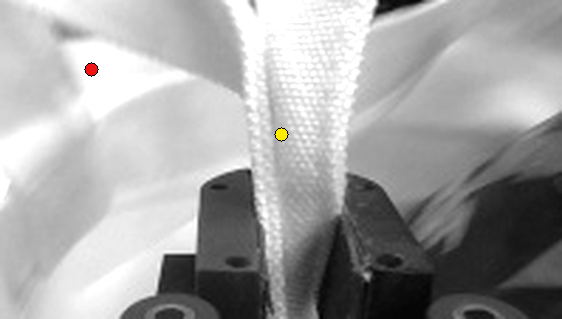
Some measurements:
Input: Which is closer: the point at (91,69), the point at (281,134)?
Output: point at (281,134)
